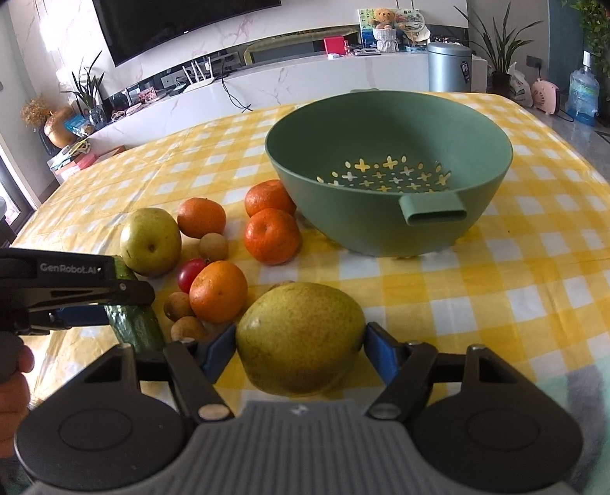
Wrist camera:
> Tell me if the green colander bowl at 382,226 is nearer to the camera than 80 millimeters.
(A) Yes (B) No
B
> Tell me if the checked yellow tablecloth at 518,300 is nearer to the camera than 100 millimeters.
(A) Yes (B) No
B
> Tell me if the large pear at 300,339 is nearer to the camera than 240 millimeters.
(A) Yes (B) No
A
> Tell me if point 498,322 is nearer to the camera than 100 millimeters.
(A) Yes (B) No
B
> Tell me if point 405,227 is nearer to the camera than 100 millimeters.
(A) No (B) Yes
A
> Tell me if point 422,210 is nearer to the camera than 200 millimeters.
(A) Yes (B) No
A
